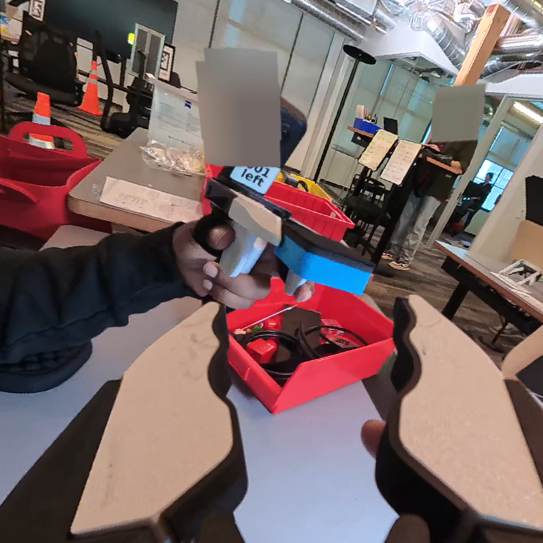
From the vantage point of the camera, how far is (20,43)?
4.209 metres

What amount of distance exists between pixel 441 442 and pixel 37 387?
466mm

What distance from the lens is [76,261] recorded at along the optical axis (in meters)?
0.386

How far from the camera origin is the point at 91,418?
8.0cm

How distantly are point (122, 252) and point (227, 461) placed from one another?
345mm

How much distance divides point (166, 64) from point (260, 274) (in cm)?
391.2

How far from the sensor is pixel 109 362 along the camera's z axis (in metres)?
0.496

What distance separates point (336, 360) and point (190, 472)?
450 mm

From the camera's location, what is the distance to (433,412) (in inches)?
2.86

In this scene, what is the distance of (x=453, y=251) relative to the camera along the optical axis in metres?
2.243

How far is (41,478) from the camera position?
2.66 inches

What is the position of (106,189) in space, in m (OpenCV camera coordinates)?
(-0.374, -0.172, 0.943)

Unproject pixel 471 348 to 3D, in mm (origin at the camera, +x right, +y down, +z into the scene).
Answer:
(55, 22, 92)

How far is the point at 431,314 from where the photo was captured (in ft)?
0.359

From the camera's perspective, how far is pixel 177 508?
0.059 metres

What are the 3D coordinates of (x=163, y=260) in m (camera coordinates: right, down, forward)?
(-0.101, -0.004, 0.374)
